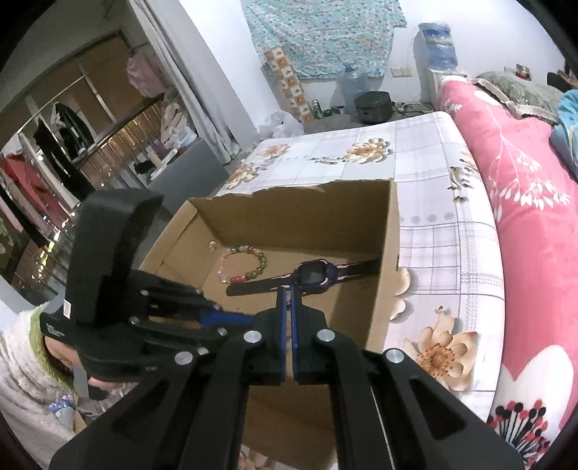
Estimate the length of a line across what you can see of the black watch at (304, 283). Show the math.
True span ≈ 4.0 cm
Edges: (301, 263), (307, 294)
Span in pixels = sqrt((307 - 301)^2 + (294 - 263)^2) = 32 px
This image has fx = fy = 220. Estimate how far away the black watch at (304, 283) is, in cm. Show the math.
Distance from the camera = focal length * true span / span in pixels = 220 * 4.0 / 32 = 27.5 cm
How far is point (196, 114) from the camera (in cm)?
155.2
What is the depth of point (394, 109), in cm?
145.1
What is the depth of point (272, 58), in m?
1.424
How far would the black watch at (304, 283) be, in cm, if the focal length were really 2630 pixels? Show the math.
Distance from the camera = focal length * true span / span in pixels = 2630 * 4.0 / 32 = 328.8 cm
